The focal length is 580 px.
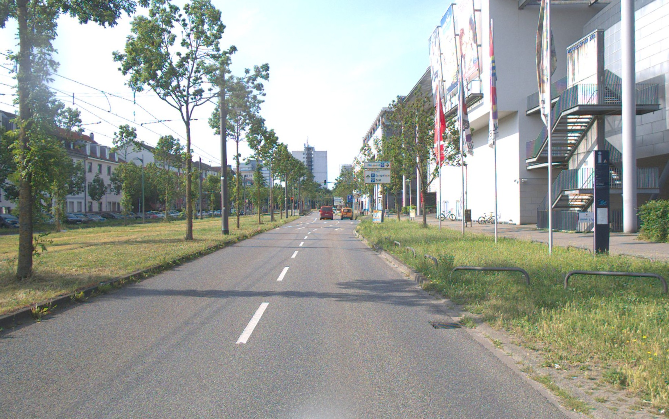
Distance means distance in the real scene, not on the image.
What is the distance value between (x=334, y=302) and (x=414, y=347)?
10.8ft

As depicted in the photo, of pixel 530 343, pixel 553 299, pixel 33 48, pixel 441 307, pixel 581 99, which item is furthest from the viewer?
pixel 581 99

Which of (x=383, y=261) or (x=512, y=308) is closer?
(x=512, y=308)

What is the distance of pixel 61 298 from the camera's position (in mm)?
8997

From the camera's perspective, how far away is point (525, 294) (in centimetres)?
964

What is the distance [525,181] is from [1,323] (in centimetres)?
4194

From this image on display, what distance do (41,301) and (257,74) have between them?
677 inches

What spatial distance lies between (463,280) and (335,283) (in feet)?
8.99

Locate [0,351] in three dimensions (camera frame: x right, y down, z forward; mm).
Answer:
(-3546, 1435, 6252)

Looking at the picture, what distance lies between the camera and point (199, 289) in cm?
1117

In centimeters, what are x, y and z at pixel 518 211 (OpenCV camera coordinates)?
(1424, 17, 4504)

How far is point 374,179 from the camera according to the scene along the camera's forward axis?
44.1 metres

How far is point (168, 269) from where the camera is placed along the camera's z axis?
14.7 m

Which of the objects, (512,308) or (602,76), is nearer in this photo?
(512,308)

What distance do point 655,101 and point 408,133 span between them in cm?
1381

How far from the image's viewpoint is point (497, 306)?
28.5 ft

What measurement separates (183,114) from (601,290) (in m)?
18.4

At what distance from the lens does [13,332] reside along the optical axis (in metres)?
7.26

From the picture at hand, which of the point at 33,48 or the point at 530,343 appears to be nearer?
the point at 530,343

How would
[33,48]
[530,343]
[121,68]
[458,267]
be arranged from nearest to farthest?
[530,343]
[33,48]
[458,267]
[121,68]

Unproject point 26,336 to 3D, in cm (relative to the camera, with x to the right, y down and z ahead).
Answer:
(-364, 143, 694)

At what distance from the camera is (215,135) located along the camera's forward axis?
35.8 m

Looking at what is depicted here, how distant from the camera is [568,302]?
8.70m
